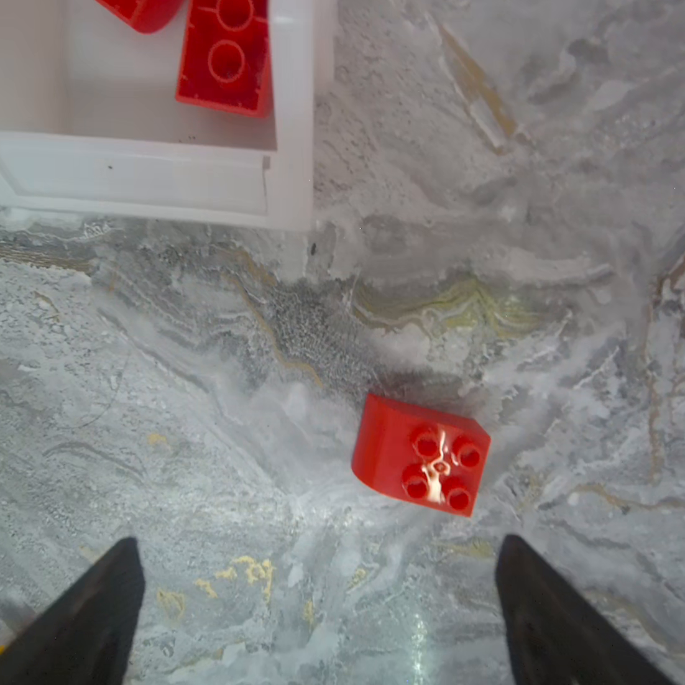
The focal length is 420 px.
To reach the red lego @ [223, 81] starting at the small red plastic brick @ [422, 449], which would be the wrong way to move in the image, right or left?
Right

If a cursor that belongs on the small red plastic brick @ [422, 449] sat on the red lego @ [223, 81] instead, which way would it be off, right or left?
Left

